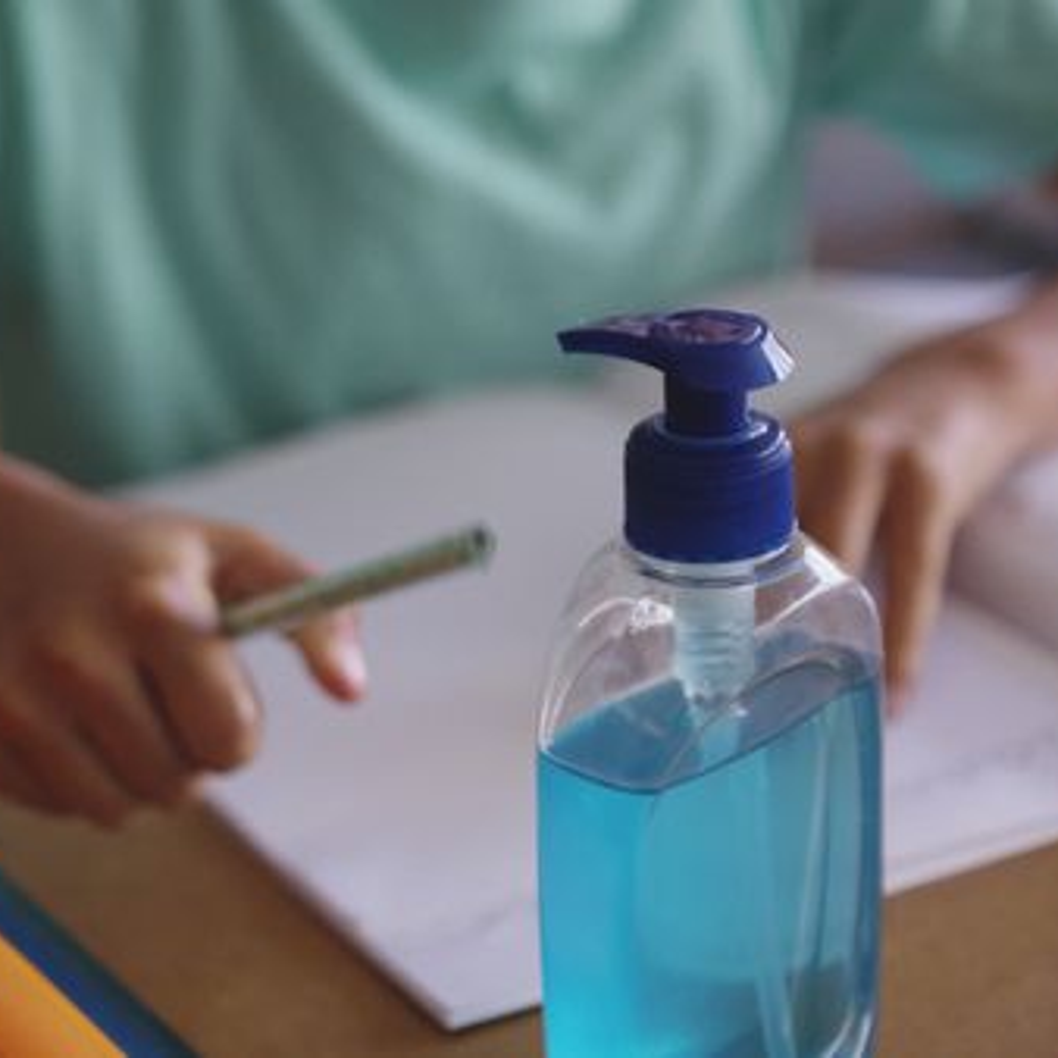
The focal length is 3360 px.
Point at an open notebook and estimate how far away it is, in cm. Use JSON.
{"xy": [1015, 677], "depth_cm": 91.1}
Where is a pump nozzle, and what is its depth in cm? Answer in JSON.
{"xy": [705, 477], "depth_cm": 68.7}
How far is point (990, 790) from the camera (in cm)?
86.1
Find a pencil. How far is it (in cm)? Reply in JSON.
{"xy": [358, 583], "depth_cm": 76.4}
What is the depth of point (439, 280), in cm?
113.5
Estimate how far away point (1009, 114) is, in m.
1.131
